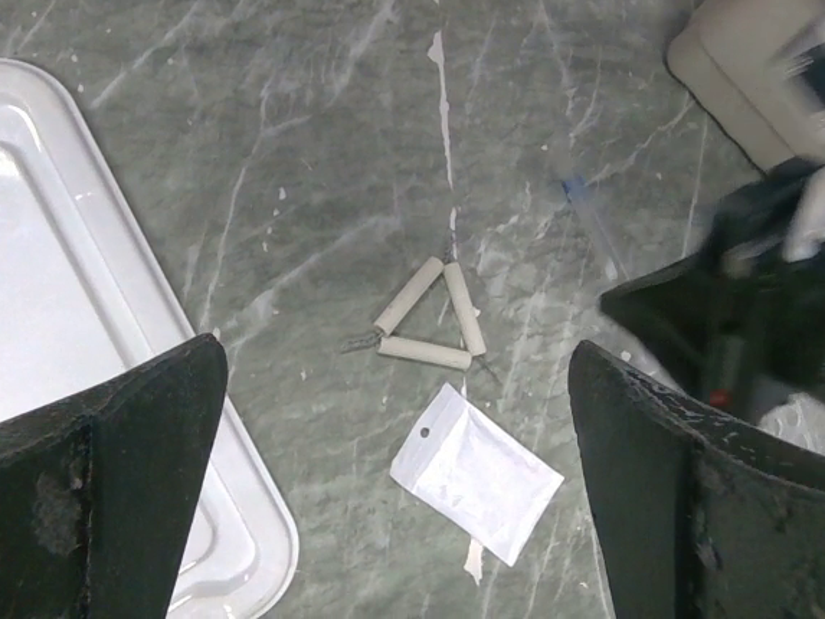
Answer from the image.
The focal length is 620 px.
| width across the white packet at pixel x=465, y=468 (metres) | 0.056 |
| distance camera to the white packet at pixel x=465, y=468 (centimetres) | 34.8 |
